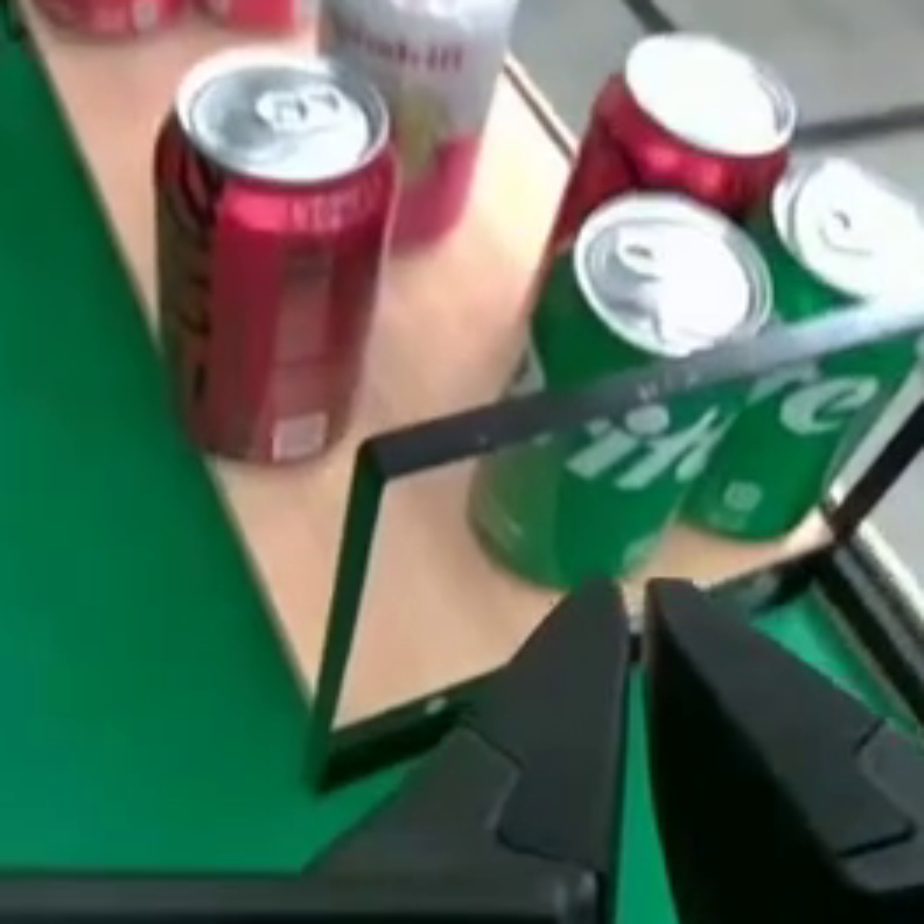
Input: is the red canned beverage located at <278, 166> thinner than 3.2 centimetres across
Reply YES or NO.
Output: NO
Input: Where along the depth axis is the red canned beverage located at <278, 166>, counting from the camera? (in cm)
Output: 28.4 centimetres or so.
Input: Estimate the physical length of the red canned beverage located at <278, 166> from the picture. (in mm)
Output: Roughly 127 millimetres.
